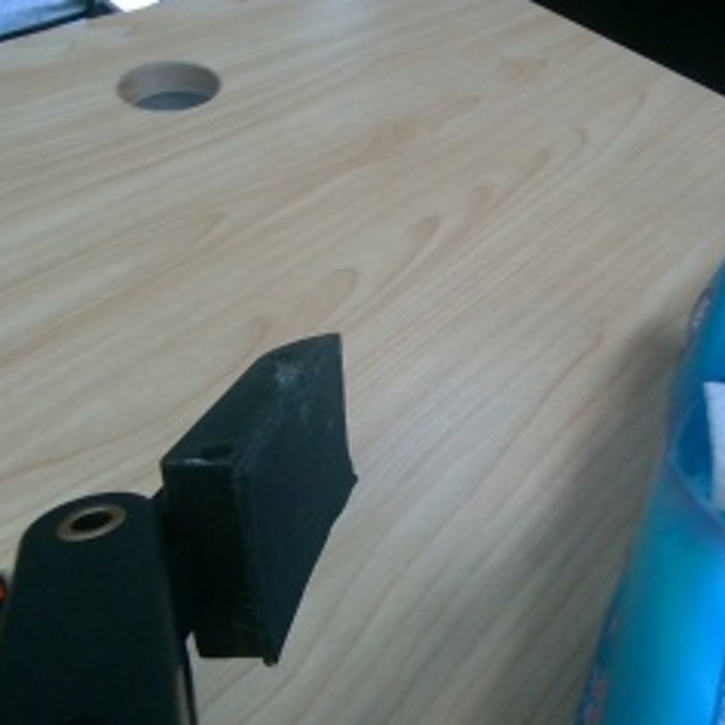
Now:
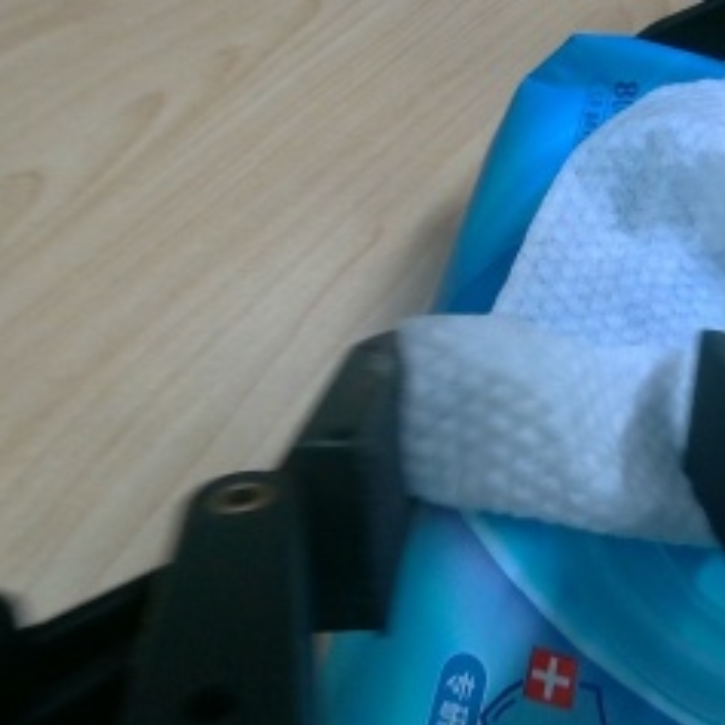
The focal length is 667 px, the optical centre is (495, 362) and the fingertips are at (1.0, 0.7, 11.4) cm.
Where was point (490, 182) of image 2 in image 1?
[723, 308]
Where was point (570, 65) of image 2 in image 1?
out of view
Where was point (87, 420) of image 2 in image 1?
[393, 454]
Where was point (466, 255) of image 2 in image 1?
[710, 362]
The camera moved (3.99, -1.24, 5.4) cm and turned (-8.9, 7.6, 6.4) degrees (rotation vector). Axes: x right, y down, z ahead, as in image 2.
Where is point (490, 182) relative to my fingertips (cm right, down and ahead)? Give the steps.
Match in image 1: (723, 308)
Lens distortion: small
Corrected for the turn = (723, 308) rotated by (8.9, -7.6, -6.4) degrees = (620, 185)
Shift in x = 620 - 490 = 130 px
Pixels from centre = 620 - 495 = 125 px
Depth = (focal length * move right - pixels from centre * move ahead) / shift = (667 * 3.99 - 125 * 5.4) / 130 = (2661.33 - 675) / 130 = 1986.33 / 130 = 15.3 cm
Right of the camera = (x - centre x) * depth / focal length = (490 - 495) * 15.3 / 667 = -0.1 cm
Down from the camera = (y - centre y) * depth / focal length = (182 - 362) * 15.3 / 667 = -4.1 cm
Offset = (right, down, depth) - fingertips = (-0.1, -4.1, 15.3) - (1.0, 0.7, 11.4) = (-1.1, -4.8, 3.9) cm
Between the fingers? no
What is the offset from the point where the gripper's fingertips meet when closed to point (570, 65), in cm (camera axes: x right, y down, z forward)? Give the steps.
Match in image 1: out of view, so can't triangulate
Estimated depth ~ 16.2 cm
Right of the camera = (x - centre x) * depth / focal length = (570 - 495) * 16.2 / 667 = 1.8 cm
Down from the camera = (y - centre y) * depth / focal length = (65 - 362) * 16.2 / 667 = -7.2 cm
Offset = (right, down, depth) - fingertips = (1.8, -7.2, 16.2) - (1.0, 0.7, 11.4) = (0.8, -7.9, 4.8) cm
Between the fingers? no
